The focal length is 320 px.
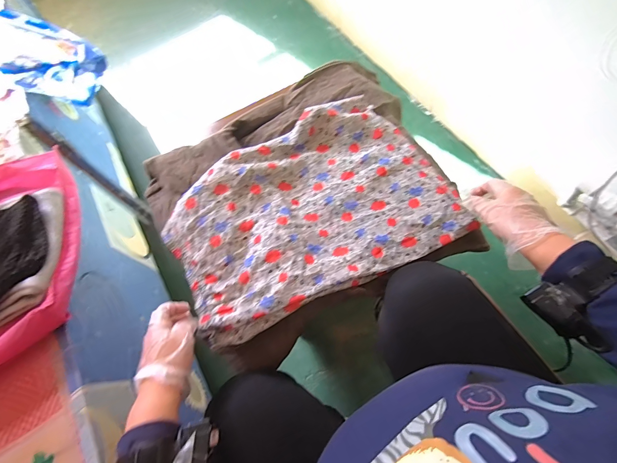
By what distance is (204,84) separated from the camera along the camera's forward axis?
144.9 centimetres

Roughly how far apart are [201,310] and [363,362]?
0.524m

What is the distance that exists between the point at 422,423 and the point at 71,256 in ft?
1.862

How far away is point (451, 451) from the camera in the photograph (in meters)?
0.236

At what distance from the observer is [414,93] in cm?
120.3

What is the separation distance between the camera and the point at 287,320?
1.722ft

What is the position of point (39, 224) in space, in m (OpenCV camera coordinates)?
(-0.444, -0.011, 0.535)

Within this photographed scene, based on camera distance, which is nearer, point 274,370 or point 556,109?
point 274,370

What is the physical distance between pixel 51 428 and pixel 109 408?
69mm

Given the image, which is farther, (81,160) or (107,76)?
(107,76)

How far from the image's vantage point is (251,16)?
63.21 inches

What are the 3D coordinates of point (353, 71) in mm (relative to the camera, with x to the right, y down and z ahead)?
(105, -371, 752)

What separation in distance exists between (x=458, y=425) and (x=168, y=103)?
1514 millimetres

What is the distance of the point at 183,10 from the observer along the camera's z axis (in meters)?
1.757

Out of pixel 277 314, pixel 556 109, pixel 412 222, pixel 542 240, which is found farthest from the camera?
pixel 556 109

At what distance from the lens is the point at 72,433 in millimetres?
440

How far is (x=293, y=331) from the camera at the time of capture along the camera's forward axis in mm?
536

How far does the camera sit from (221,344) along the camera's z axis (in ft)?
1.657

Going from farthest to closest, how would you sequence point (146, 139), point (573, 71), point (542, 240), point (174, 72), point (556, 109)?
point (174, 72)
point (146, 139)
point (556, 109)
point (573, 71)
point (542, 240)

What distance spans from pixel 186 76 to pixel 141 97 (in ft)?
0.731

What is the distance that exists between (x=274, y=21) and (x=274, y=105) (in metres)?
1.068

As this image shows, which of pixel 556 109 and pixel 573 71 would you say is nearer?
pixel 573 71

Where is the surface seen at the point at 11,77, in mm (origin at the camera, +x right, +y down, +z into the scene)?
(-739, -382, 808)
